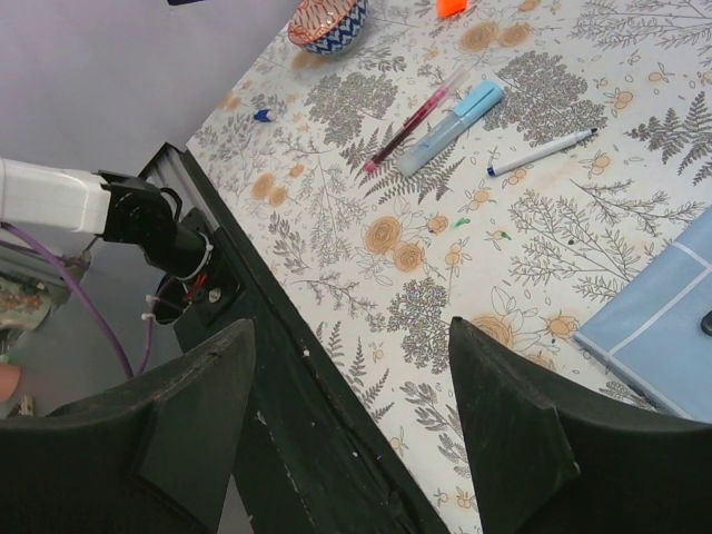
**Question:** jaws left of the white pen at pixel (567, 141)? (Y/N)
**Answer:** Y

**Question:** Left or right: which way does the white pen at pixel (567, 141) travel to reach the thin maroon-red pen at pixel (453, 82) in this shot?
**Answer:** left

